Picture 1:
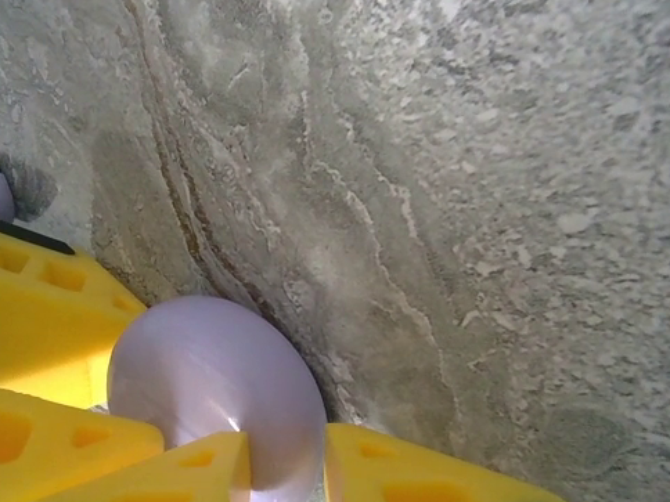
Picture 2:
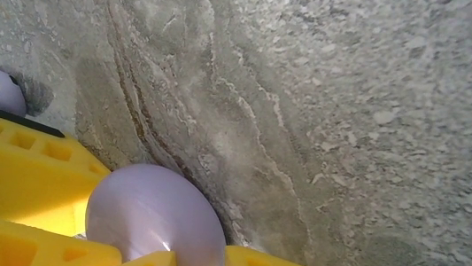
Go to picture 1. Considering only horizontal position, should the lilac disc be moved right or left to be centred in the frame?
Right.

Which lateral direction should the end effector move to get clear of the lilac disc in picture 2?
Right.

